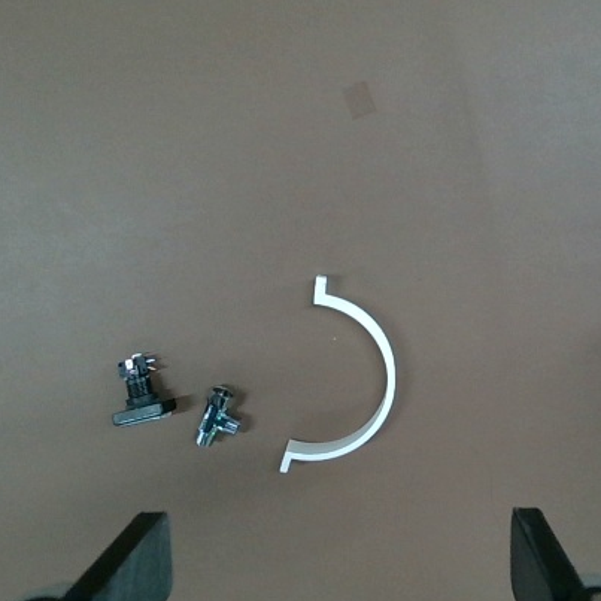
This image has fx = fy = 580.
Identify whether the white curved strip is left or right of the gripper in the image.
left

Ignoring left-right and up-down, how far ahead of the fingers along the tool axis is the white curved strip?
0.394 metres

